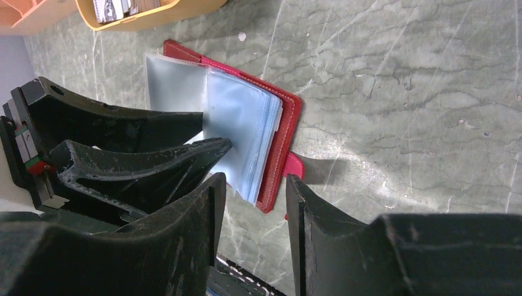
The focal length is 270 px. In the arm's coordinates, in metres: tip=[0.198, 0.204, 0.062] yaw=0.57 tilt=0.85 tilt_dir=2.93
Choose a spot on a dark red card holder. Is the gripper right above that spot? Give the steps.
Dark red card holder: pixel (283, 161)
Where the gripper would land: (307, 154)
Offset right in the image ≈ -0.018 m
Offset up in the image ≈ -0.009 m
Image right, in the arm's axes = (cos(yaw), sin(yaw)) = (cos(0.57), sin(0.57)) = (0.842, 0.540)
Image up, in the arm's axes = (-sin(yaw), cos(yaw)) = (-0.540, 0.842)
Move = offset right × image right + offset up × image up = -0.018 × (0.842, 0.540) + (-0.009) × (-0.540, 0.842) = (-0.010, -0.017) m
Goal = tip + move = (0.198, 0.204) + (-0.010, -0.017) = (0.188, 0.187) m
Length of the move = √((-0.010)² + (-0.017)²) = 0.01972 m
Lined up (within 0.02 m)? 0.01972 < 0.02, so yes
